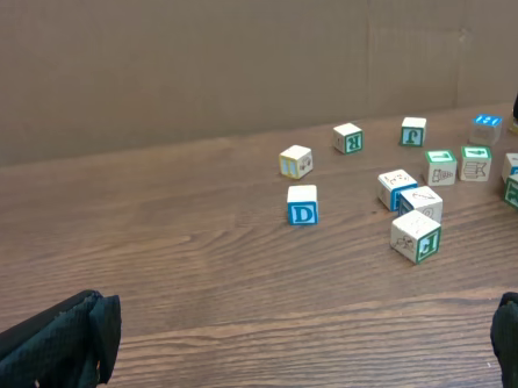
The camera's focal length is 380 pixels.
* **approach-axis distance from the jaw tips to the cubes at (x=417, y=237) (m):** 0.192
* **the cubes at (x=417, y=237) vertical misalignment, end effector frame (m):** 0.111 down
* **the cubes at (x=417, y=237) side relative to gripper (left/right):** right
